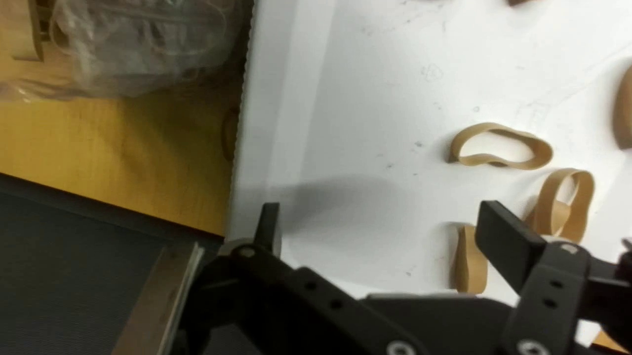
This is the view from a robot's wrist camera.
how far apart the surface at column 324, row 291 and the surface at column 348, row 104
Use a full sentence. Between the surface at column 324, row 291 and the surface at column 348, row 104, the distance is 147 millimetres.
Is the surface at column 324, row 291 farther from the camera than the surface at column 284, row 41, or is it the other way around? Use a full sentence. Of the two, the surface at column 324, row 291 and the surface at column 284, row 41, the farther is the surface at column 284, row 41.
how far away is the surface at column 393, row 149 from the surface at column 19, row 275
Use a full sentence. distance from the surface at column 19, row 275 to the surface at column 393, row 149 is roughly 422 millimetres
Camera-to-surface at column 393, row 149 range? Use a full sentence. The camera sees the surface at column 393, row 149 at a depth of 223 millimetres.
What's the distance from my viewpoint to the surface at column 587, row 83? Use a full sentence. The estimated depth of the surface at column 587, row 83 from the camera is 203 millimetres.
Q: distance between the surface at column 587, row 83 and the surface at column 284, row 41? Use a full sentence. The distance from the surface at column 587, row 83 to the surface at column 284, row 41 is 171 millimetres.
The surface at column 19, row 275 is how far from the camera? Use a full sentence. From the viewpoint of this photo, the surface at column 19, row 275 is 392 millimetres away.
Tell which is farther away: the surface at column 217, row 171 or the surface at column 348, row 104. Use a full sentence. Of the pair the surface at column 217, row 171 and the surface at column 348, row 104, the one farther out is the surface at column 217, row 171.
